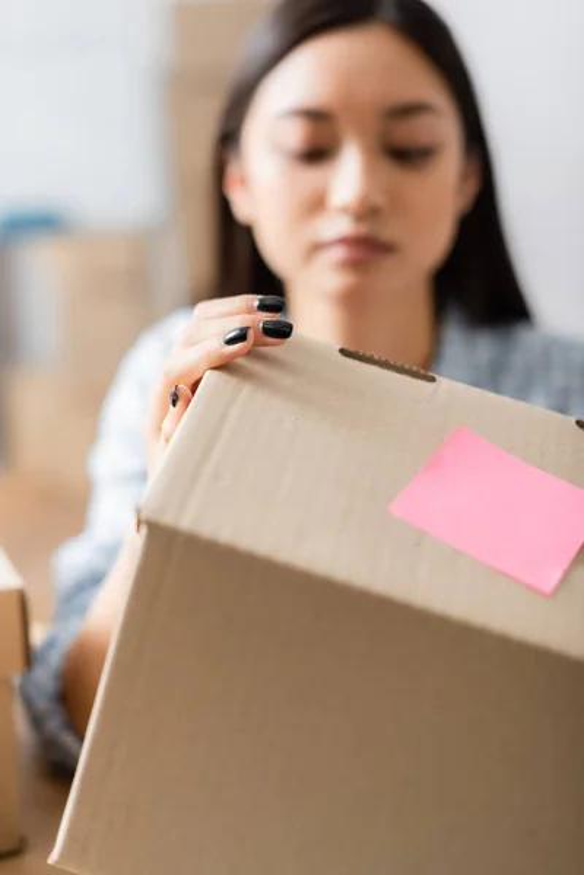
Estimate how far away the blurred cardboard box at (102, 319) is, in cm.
218.8
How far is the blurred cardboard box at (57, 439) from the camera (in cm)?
219.9
